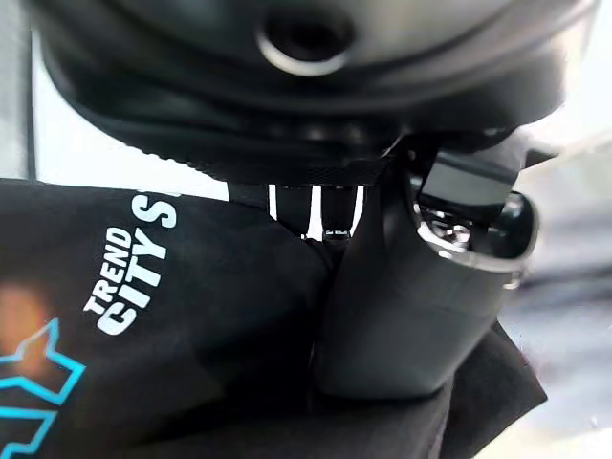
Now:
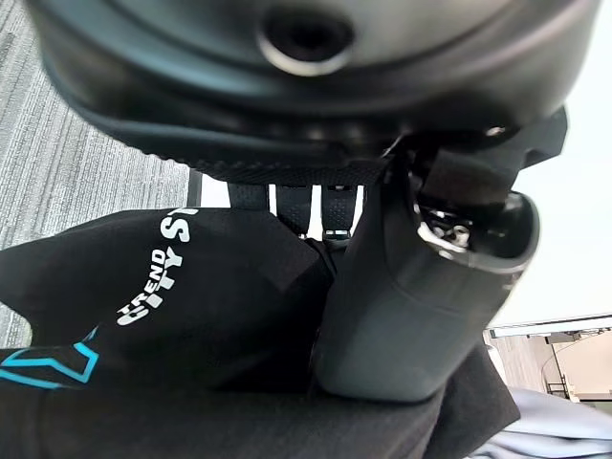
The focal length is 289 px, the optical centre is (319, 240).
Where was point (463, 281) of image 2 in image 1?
on the gripper
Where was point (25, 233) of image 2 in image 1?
out of view
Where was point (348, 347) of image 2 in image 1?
on the gripper
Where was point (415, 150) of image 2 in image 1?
on the gripper
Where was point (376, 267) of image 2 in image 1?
on the gripper
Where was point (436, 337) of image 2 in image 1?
on the gripper
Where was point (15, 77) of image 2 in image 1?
out of view
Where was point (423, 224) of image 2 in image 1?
on the gripper
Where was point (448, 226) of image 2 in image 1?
on the gripper
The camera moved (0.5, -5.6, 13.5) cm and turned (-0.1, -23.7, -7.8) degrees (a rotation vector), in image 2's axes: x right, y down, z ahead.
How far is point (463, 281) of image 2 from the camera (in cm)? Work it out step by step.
Match in image 1: it moves with the camera, so can't triangulate
Depth by eye ≈ 6.0 cm
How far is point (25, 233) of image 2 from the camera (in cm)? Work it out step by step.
Match in image 1: out of view, so can't triangulate
Depth by eye ≈ 48.4 cm
